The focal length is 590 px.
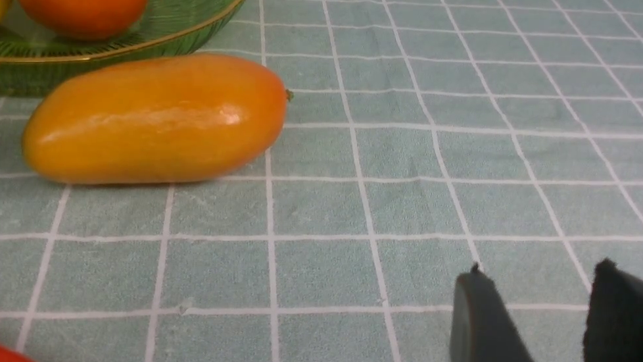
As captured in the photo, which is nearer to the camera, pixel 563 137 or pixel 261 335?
pixel 261 335

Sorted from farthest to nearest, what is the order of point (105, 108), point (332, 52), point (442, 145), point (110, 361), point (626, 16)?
1. point (626, 16)
2. point (332, 52)
3. point (442, 145)
4. point (105, 108)
5. point (110, 361)

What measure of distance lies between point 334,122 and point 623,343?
256 millimetres

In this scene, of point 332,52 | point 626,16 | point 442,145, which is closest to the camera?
point 442,145

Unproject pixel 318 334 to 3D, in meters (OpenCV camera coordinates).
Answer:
(-0.001, 0.061, 0.241)

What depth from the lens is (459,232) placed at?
28.8cm

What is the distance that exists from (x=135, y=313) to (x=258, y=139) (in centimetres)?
9.1

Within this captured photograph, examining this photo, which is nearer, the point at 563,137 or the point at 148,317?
the point at 148,317

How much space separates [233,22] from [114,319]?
24.2cm

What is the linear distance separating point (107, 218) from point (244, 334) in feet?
0.289

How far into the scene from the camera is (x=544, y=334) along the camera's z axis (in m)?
0.251

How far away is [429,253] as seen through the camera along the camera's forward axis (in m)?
0.277

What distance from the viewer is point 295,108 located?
0.346 metres

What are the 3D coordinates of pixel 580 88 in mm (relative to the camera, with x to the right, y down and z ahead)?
(168, -60, 390)

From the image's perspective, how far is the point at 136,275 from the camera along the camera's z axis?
9.92 inches

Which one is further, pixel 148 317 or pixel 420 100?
pixel 420 100

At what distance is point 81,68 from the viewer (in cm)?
30.4

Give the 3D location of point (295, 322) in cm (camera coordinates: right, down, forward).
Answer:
(-1.1, 5.8, 24.3)

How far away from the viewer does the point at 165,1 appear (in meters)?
0.426

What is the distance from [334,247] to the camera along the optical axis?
273mm

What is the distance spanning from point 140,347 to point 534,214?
19.7 centimetres

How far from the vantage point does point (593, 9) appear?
47.6 cm

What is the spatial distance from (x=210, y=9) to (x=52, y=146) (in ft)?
0.625
